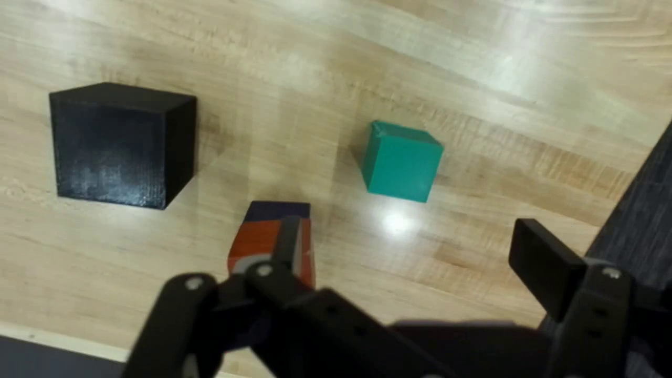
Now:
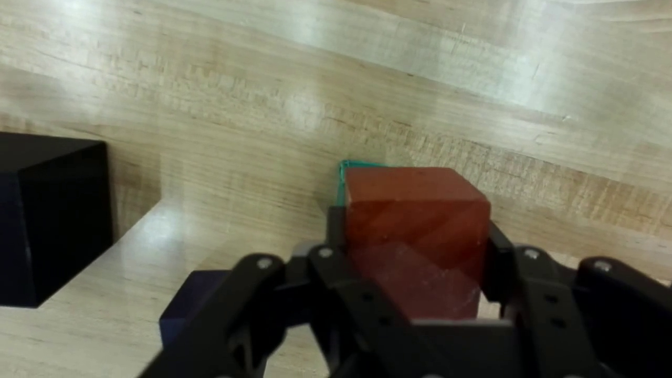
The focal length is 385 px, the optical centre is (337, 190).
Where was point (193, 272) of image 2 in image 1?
[252, 201]
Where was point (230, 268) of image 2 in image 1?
[280, 200]
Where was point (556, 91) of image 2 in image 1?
[531, 83]
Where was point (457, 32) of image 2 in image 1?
[464, 34]
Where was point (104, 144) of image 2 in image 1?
[195, 98]
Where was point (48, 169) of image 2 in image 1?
[174, 114]
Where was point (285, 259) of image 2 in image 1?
[323, 196]
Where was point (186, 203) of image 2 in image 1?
[252, 147]
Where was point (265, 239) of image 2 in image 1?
[310, 179]
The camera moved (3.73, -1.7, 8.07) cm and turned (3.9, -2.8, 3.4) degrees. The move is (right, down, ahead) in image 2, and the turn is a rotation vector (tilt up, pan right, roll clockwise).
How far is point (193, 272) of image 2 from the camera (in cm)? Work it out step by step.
In image 1: (252, 201)
Lens distortion: small
With the camera's turn undone = (252, 201) rotated by (-3.9, 2.8, -3.4) degrees = (273, 232)
Disparity in x = 273 − 193 = 80 px
Pixels from centre = 273 − 337 = -64 px
Depth = (focal length × move right − pixels from centre × move ahead) / disparity = (385 × 3.73 − (-64) × 8.07) / 80 = (1436.05 − (-516.48)) / 80 = 1952.53 / 80 = 24.4 cm
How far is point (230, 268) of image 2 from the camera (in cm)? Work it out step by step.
In image 1: (280, 200)
Lens distortion: small
With the camera's turn undone = (280, 200) rotated by (-3.9, 2.8, -3.4) degrees = (300, 229)
Disparity in x = 300 − 230 = 70 px
Pixels from centre = 300 − 337 = -37 px
Depth = (focal length × move right − pixels from centre × move ahead) / disparity = (385 × 3.73 − (-37) × 8.07) / 70 = (1436.05 − (-298.59)) / 70 = 1734.64 / 70 = 24.8 cm
